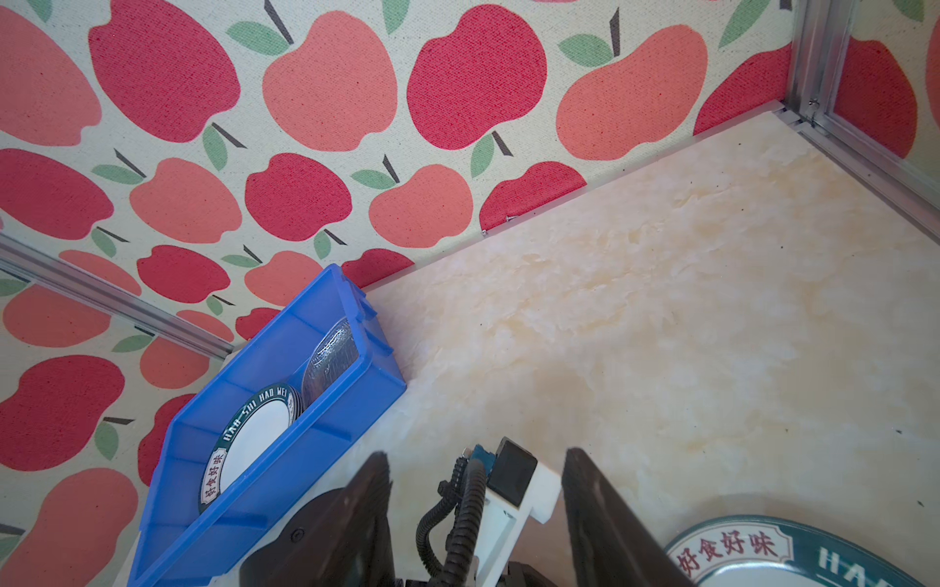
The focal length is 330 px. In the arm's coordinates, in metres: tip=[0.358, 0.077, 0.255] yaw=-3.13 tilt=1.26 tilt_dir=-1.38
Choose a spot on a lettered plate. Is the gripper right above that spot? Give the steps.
Lettered plate: at (736, 551)
Going straight down, the gripper lands at: (629, 549)
Offset right in the picture ≈ 0.068 m
Offset up in the picture ≈ -0.006 m
Picture right, in the arm's axes = (cos(yaw), sin(yaw)) = (cos(-3.13), sin(-3.13)) = (-1.000, -0.012)
Picture up, in the arm's axes = (-sin(yaw), cos(yaw)) = (0.012, -1.000)
Move = offset right × picture right + offset up × picture up = 0.068 × (-1.000, -0.012) + (-0.006) × (0.012, -1.000) = (-0.068, 0.005) m
Target = tip + move = (0.358, 0.077) + (-0.068, 0.005) = (0.290, 0.082) m
Distance to move = √((-0.068)² + 0.005²) = 0.068 m
Lined up (within 0.02 m)? 0.068 ≥ 0.02, so no
